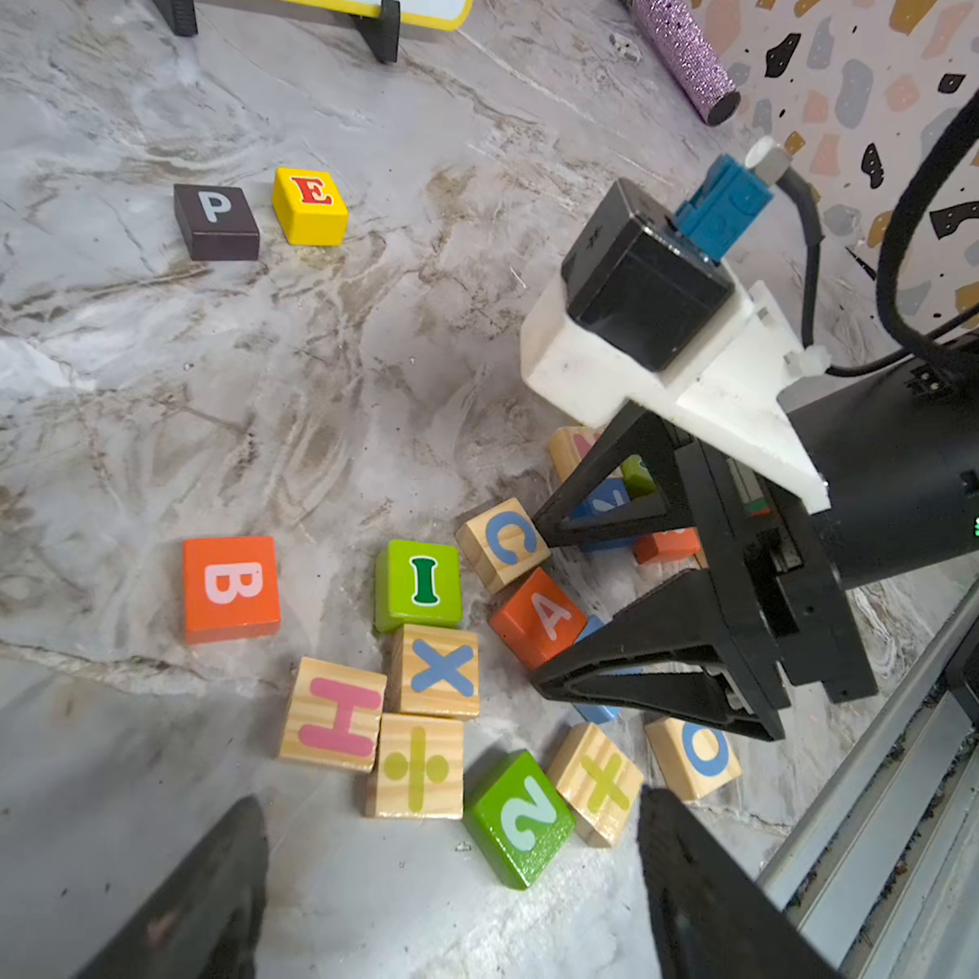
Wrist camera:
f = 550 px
is the green block near x=515, y=813 more than 1.3 centimeters across
Answer: yep
Tell me whether the glittery purple microphone is left or right of the green block near x=515, y=813 in the image.
Answer: right
From where the camera sits, is the green block near x=515, y=813 farther or closer than the glittery purple microphone?
Answer: closer
To get the green block near x=515, y=813 to the glittery purple microphone, which way does it have to go in the frame: down or up?
Answer: up
